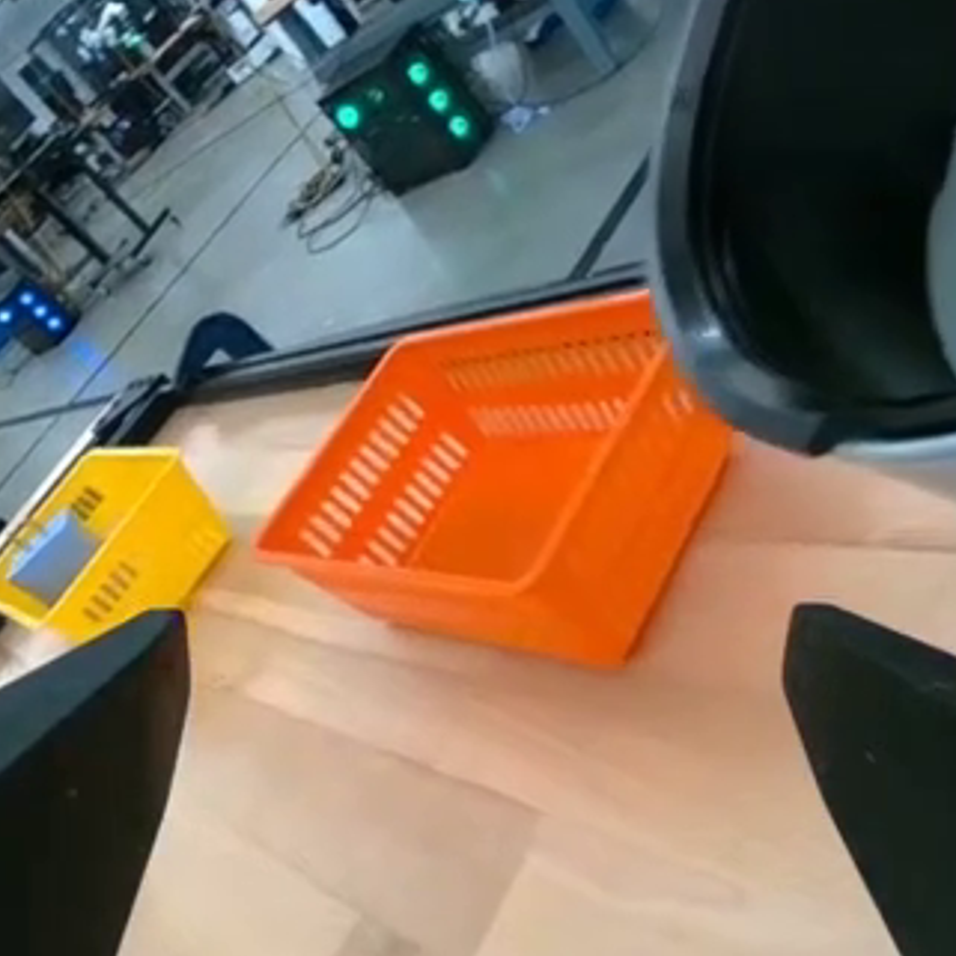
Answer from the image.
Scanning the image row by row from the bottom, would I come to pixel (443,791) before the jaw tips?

yes

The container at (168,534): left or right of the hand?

left

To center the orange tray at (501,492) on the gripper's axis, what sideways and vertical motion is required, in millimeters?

right: 25 / down: 78

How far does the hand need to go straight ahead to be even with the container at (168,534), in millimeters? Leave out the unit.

352

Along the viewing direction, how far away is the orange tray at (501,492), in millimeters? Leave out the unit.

373

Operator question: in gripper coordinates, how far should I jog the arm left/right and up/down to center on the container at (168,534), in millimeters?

left: 132 / down: 139

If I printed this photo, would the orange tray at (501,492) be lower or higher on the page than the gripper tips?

higher

